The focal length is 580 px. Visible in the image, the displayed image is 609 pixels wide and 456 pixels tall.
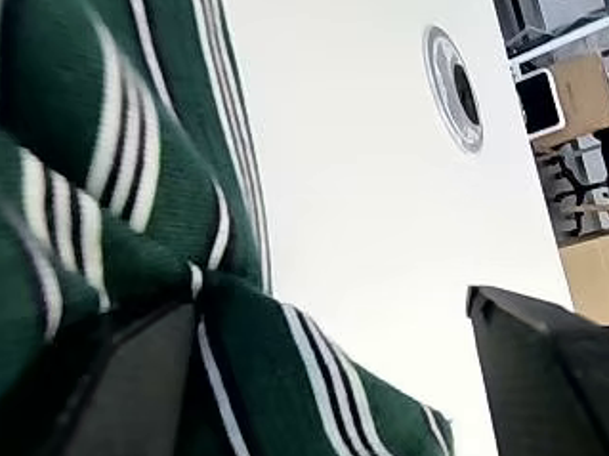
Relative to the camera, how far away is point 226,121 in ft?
0.458

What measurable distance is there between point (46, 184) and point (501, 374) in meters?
0.071

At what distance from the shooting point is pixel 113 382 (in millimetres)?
71

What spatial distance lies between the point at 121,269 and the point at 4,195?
0.068 ft

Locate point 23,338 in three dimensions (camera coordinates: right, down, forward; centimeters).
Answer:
(-3.4, 1.4, 7.4)

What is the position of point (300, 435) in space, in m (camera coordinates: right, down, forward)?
(-0.001, 0.037, 0.102)

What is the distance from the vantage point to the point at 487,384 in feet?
0.286

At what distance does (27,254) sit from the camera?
0.079 m

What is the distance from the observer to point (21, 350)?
0.240 feet

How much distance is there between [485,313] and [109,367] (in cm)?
5.4

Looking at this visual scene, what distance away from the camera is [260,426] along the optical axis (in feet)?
0.325

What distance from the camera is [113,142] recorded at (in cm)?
9.6

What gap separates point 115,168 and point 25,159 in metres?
0.015

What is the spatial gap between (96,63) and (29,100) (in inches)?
0.50

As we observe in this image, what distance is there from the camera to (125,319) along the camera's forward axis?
0.081m

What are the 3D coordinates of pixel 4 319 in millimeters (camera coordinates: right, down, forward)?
(-36, 11, 74)

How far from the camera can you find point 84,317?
3.15 inches
